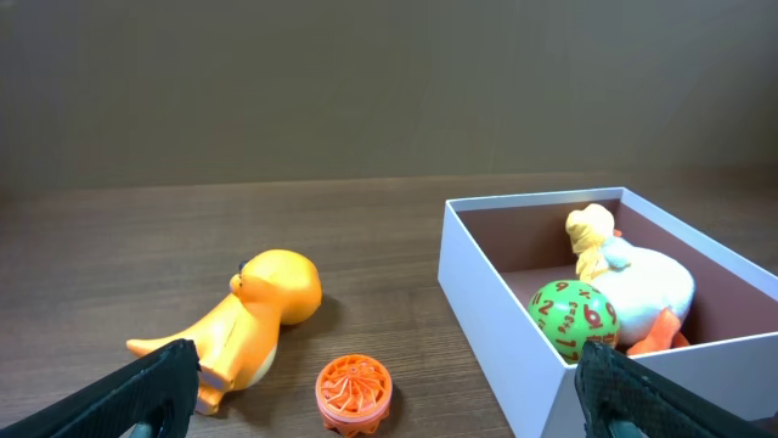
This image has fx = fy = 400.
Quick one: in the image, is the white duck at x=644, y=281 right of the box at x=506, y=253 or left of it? Right
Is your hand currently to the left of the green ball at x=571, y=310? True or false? True
